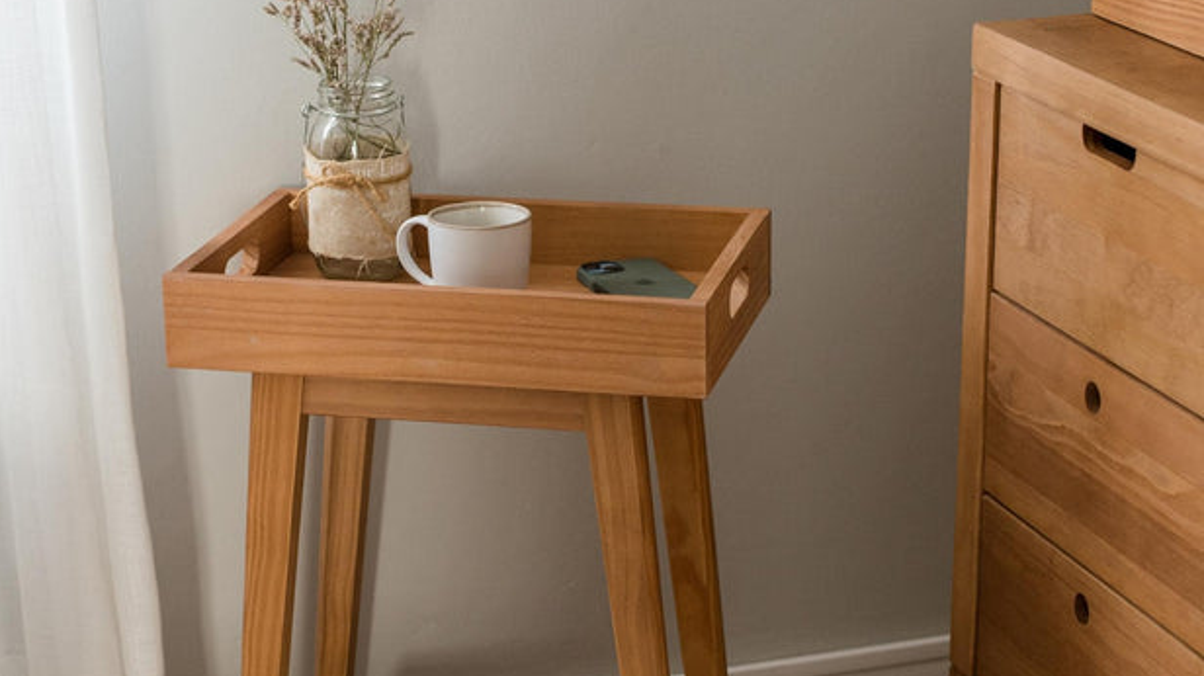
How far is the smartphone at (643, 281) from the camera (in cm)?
312.4
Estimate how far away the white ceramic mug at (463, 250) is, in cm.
307.4
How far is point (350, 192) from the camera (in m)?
3.133
